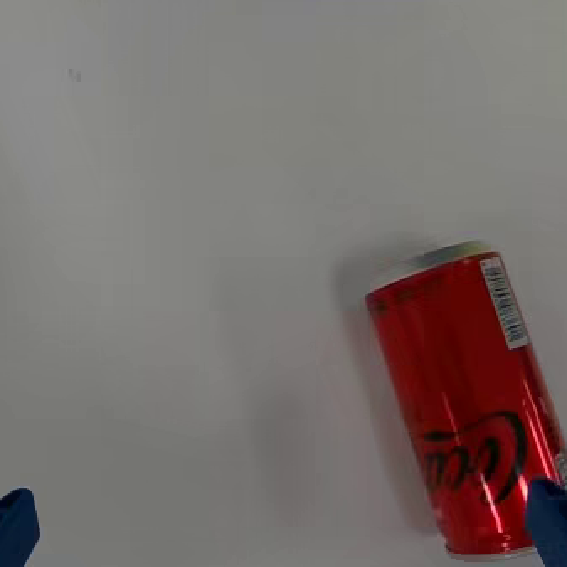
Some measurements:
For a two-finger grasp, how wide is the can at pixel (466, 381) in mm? 50 mm.
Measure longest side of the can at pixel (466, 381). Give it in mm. 104 mm.
